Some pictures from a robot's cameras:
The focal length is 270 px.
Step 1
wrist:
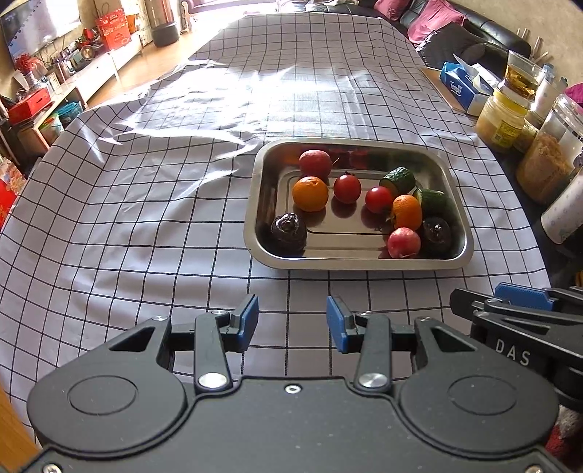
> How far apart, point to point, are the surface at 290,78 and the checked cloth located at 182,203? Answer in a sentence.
In the real scene, the surface at 290,78 and the checked cloth located at 182,203 are separated by 35.8 centimeters, point to point.
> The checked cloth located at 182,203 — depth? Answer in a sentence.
The distance from the camera to the checked cloth located at 182,203 is 32.9 centimeters.
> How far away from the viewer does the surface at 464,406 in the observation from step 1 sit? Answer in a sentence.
The range from the camera to the surface at 464,406 in the observation from step 1 is 4.4 centimeters.
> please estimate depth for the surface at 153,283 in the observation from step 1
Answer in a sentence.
In camera coordinates, the surface at 153,283 in the observation from step 1 has a depth of 27.5 centimeters.
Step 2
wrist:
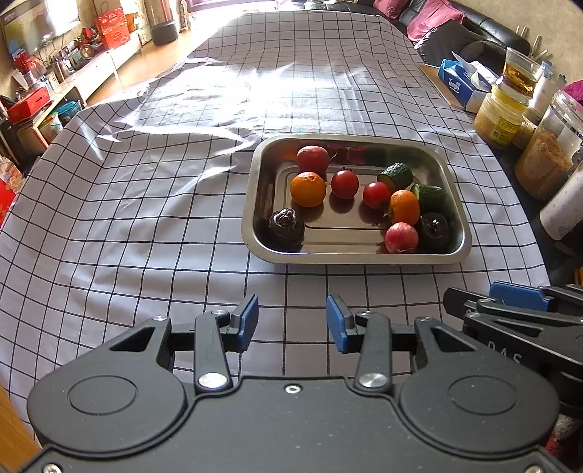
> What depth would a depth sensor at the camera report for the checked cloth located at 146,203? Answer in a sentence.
The camera sees the checked cloth located at 146,203 at a depth of 33.1 centimeters.
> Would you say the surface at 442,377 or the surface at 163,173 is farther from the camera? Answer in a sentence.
Looking at the surface at 442,377 and the surface at 163,173, the one further back is the surface at 163,173.
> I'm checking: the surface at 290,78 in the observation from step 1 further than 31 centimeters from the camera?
Yep.
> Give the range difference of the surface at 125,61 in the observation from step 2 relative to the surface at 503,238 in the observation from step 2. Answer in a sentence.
With the surface at 503,238 in the observation from step 2 set to zero depth, the surface at 125,61 in the observation from step 2 sits at 225.1 centimeters.
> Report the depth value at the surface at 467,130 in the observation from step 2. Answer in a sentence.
From the lens, the surface at 467,130 in the observation from step 2 is about 42.0 centimeters away.
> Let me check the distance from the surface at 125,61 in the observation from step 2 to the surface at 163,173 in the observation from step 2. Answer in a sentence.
The actual distance between the surface at 125,61 in the observation from step 2 and the surface at 163,173 in the observation from step 2 is close to 378.6 centimeters.
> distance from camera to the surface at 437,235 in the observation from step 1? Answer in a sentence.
The surface at 437,235 in the observation from step 1 is at a depth of 27.3 centimeters.
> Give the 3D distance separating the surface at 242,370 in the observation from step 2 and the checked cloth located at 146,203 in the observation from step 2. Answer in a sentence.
Taking depth into account, the surface at 242,370 in the observation from step 2 and the checked cloth located at 146,203 in the observation from step 2 are 25.1 centimeters apart.
